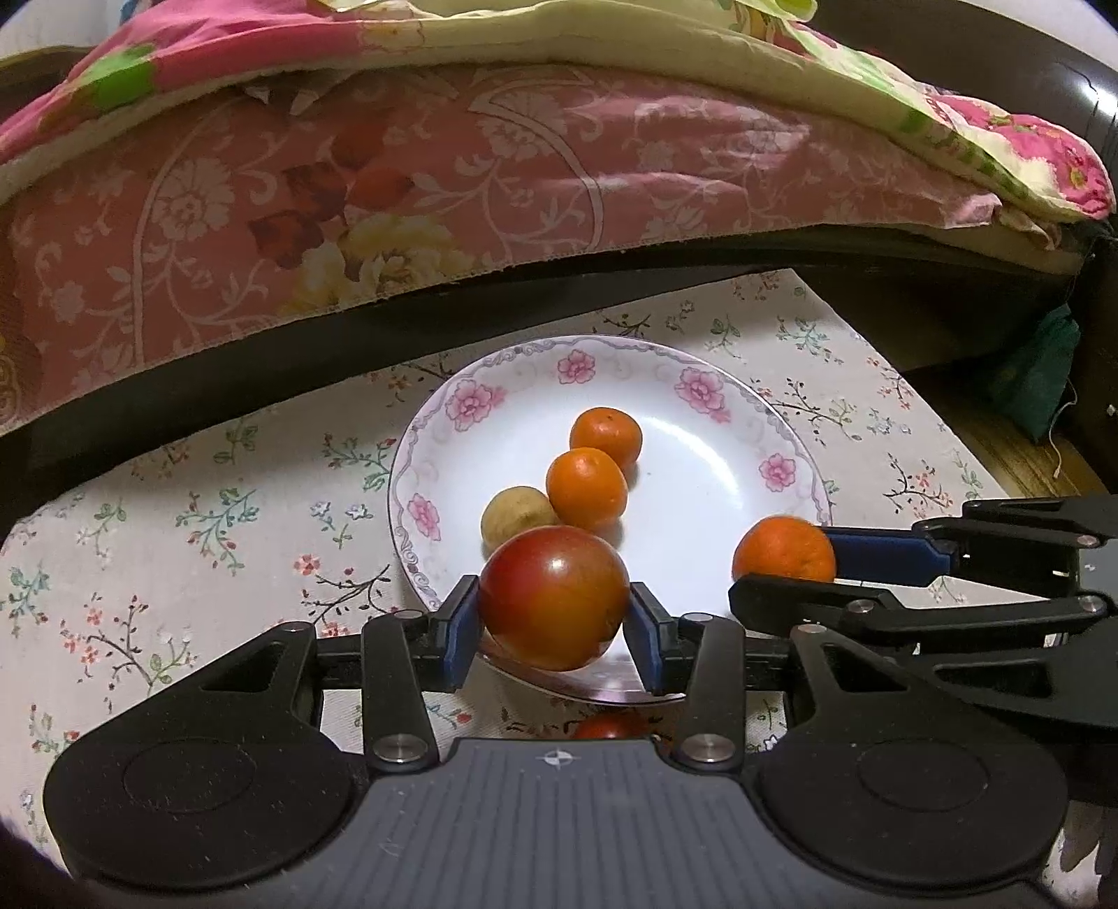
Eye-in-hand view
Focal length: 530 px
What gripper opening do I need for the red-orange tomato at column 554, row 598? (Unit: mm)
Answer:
39 mm, roughly.
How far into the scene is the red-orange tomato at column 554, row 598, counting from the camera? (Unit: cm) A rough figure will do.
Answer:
13 cm.
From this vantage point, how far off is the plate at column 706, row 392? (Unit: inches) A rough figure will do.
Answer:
About 10 in from the camera.
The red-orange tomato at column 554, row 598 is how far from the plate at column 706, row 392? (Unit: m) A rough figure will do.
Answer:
Approximately 0.17 m.
